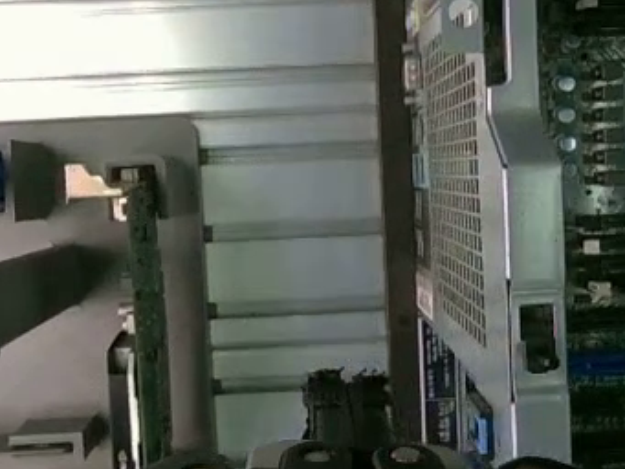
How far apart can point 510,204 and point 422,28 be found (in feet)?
0.443

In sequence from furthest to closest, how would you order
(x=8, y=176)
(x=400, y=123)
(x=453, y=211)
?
(x=400, y=123) > (x=8, y=176) > (x=453, y=211)

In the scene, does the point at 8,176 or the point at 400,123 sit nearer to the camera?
the point at 8,176

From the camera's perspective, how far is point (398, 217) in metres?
0.355

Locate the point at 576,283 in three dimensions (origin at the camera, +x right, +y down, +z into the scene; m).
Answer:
(0.129, 0.023, 0.354)

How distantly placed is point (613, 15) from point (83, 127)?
267mm

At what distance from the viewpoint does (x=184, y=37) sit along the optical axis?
361mm

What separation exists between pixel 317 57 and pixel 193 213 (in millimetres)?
101

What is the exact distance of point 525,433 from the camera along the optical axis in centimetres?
20.9

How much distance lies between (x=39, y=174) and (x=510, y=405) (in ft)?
0.816

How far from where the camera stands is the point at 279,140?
14.42 inches

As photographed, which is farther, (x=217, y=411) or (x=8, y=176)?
(x=217, y=411)

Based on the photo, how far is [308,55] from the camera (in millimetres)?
362

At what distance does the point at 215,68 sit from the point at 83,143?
77 mm

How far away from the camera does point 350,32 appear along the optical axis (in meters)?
0.360

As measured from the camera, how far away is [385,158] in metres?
0.353

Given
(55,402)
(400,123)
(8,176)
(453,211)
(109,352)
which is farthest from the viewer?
(55,402)

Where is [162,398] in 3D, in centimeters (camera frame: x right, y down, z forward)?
(-6.8, 7.4, 33.3)

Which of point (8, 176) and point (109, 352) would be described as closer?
point (109, 352)

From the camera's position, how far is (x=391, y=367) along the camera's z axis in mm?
364

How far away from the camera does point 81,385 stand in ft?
1.221

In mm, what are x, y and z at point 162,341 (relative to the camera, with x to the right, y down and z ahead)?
(-69, 49, 333)

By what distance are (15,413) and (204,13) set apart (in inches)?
8.88
